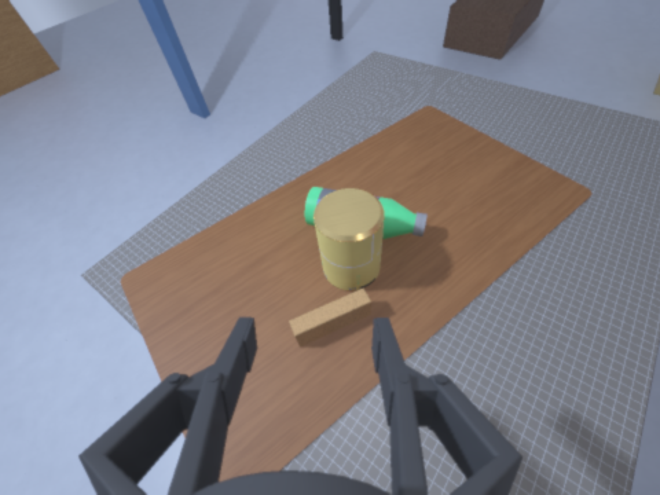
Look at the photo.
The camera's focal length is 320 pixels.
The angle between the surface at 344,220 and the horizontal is 0 deg.
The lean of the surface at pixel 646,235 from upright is 90 deg.
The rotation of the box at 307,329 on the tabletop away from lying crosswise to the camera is 24 deg.
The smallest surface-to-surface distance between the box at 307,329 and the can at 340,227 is 1.5 centimeters.
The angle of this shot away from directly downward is 36 deg.
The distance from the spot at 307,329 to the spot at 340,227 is 11.3 centimeters.
